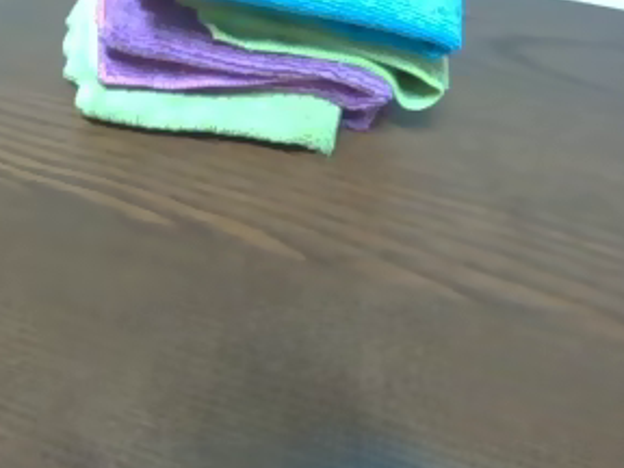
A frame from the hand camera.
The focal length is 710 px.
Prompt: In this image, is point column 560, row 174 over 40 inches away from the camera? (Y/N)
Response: N

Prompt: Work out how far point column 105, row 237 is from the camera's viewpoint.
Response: 0.310 metres

